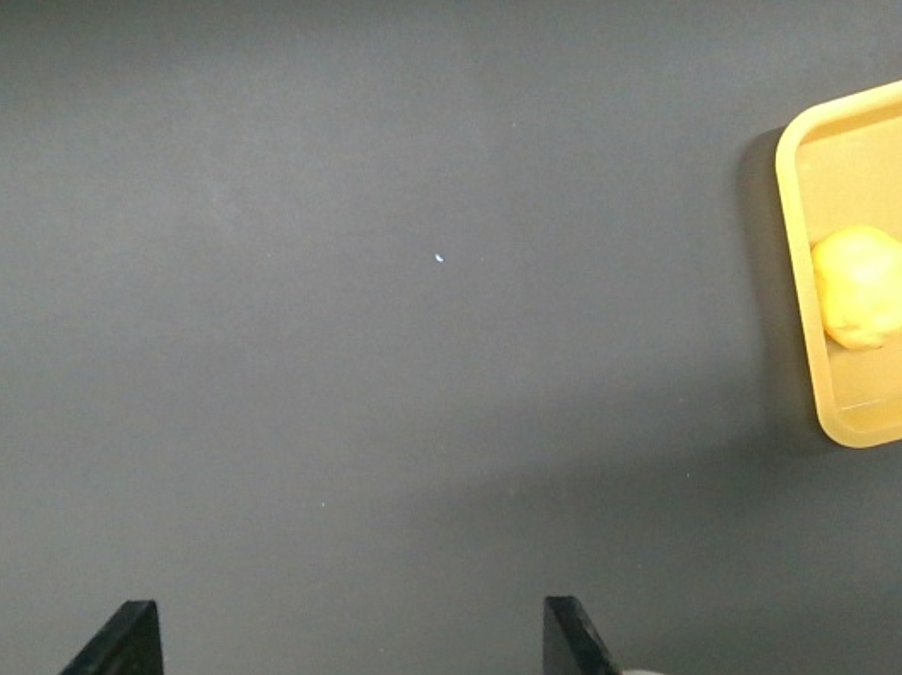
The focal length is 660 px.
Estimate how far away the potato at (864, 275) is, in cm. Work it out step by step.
Actual size ≈ 9.0 cm
Opposite edges: (856, 225), (876, 346)
Apparent size = √((876 − 856)² + (346 − 225)²) = 123 px
Depth = focal length × actual size ÷ apparent size = 660 × 9.0 ÷ 123 = 48.3 cm
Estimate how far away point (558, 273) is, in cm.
52.4
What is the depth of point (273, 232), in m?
0.523
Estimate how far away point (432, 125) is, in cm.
50.6
